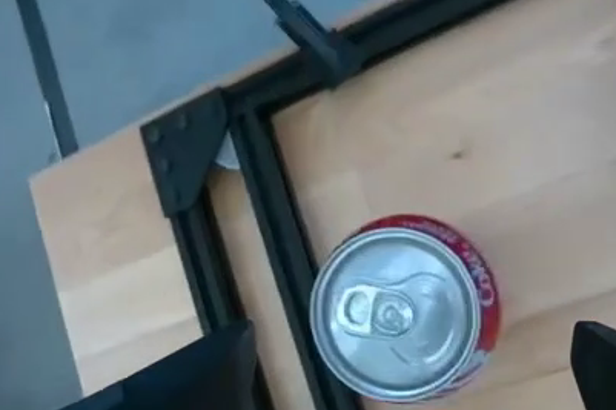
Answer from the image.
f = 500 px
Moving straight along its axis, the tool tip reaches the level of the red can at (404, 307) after 4.7 cm.
